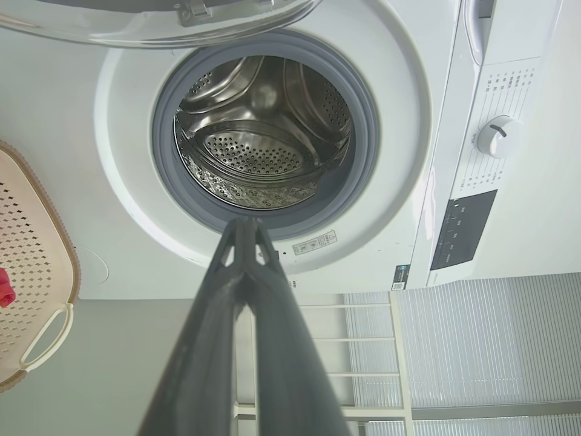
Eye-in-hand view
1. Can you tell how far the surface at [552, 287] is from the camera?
1827 mm
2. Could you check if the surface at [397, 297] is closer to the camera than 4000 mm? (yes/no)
yes
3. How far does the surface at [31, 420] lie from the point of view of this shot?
508 mm
